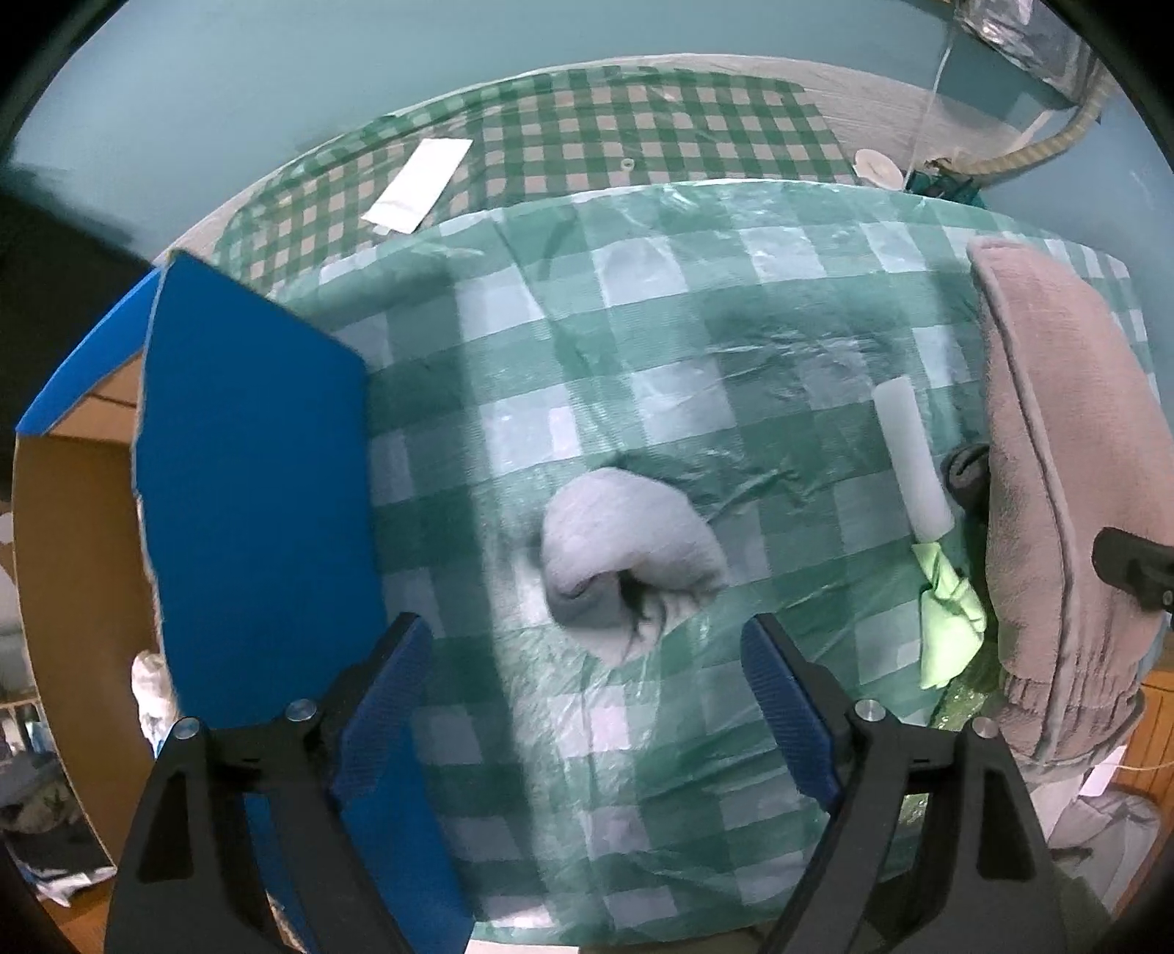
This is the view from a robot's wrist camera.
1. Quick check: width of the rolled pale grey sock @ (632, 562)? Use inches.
2.2 in
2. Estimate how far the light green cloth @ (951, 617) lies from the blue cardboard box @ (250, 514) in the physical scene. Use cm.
24.7 cm
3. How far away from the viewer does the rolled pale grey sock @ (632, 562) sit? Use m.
0.123 m
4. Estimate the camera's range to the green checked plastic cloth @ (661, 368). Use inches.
6.7 in
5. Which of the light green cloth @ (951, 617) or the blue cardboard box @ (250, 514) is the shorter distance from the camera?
the blue cardboard box
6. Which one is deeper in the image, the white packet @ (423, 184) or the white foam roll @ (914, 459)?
the white packet
